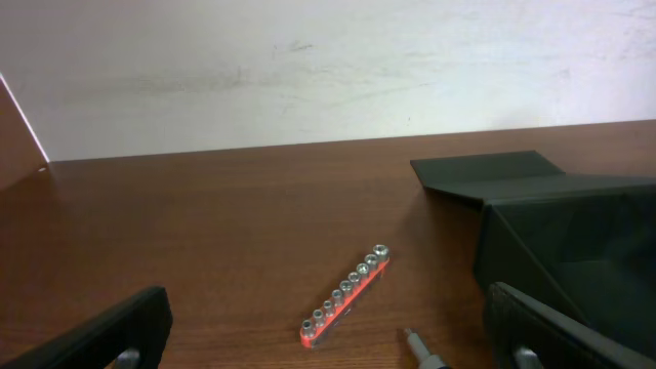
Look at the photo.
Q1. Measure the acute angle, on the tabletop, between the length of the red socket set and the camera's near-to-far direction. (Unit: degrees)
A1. 44

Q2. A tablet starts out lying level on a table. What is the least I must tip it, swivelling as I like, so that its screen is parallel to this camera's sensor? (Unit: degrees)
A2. 59

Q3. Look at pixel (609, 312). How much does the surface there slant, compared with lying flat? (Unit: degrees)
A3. 1

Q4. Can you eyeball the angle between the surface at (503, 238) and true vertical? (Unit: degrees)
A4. 1

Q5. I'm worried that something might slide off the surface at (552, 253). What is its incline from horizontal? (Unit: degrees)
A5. 87

